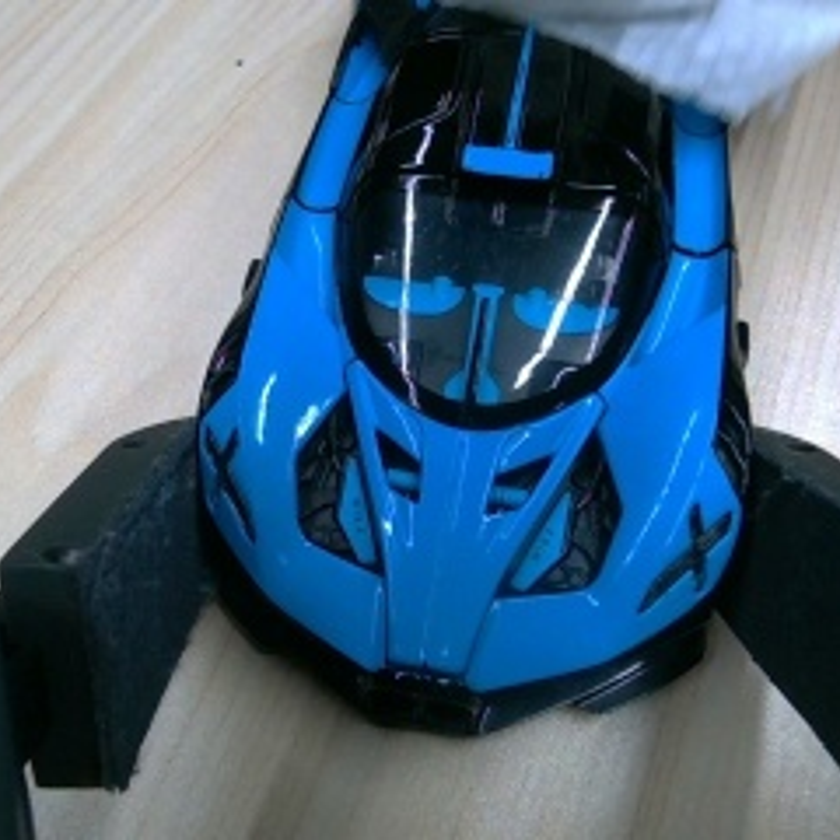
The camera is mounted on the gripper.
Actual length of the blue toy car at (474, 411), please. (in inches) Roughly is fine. 3in
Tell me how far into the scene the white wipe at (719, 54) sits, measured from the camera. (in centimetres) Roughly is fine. 10cm
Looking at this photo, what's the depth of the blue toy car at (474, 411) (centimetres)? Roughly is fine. 8cm
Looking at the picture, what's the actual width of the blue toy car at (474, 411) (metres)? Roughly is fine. 0.06m
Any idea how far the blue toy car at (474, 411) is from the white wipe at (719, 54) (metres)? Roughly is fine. 0.06m
